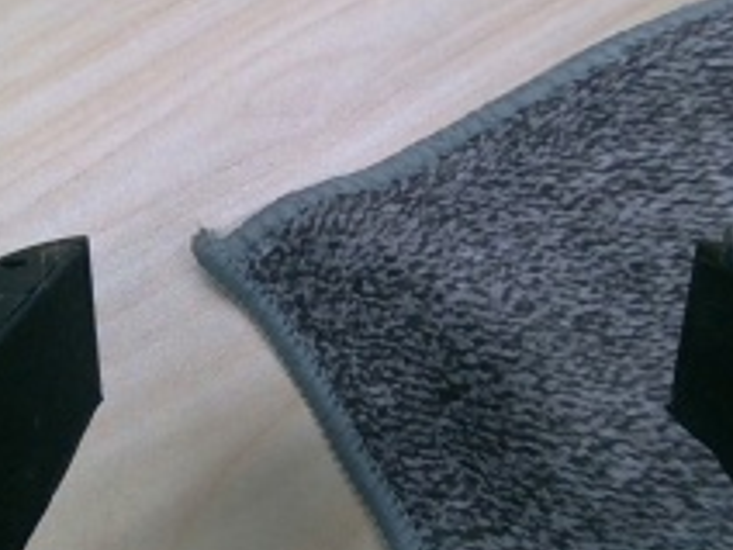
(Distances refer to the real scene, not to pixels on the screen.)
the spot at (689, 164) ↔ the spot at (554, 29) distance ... 0.039 meters
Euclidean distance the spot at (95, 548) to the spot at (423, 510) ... 0.056 meters
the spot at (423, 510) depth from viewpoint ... 0.132 meters
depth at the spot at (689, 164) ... 0.152 meters
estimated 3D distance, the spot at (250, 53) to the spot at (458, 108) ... 0.044 meters
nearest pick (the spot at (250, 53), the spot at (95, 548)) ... the spot at (95, 548)
